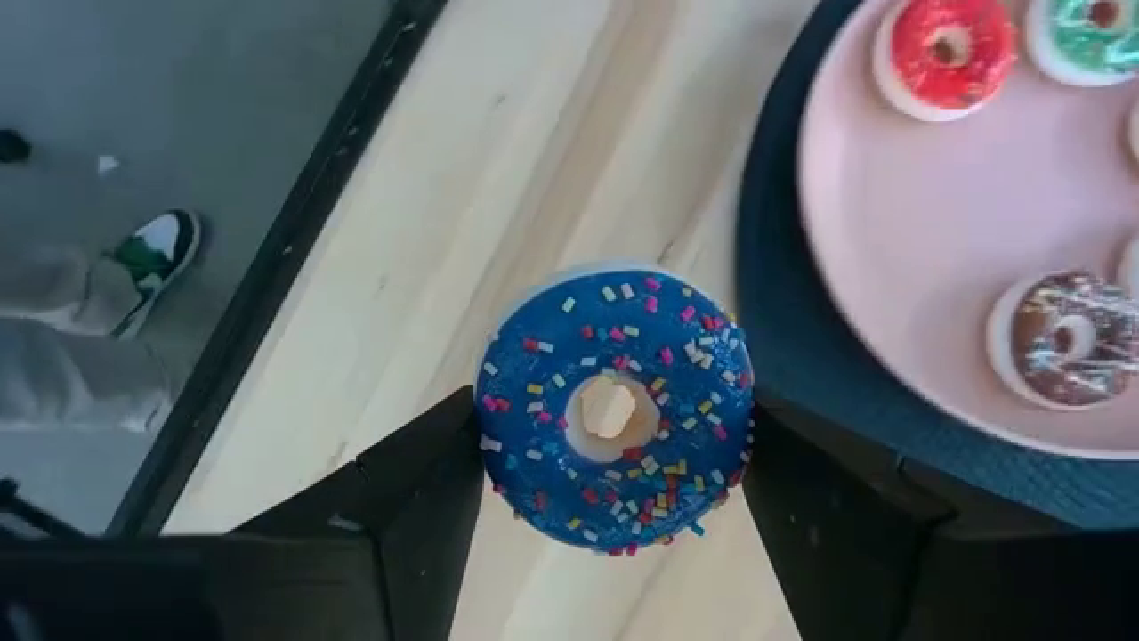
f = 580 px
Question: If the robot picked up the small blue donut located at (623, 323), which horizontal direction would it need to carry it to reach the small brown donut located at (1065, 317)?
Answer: Right

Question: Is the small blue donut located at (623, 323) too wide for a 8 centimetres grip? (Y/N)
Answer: N

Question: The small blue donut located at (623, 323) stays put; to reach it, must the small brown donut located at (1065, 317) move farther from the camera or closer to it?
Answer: Closer

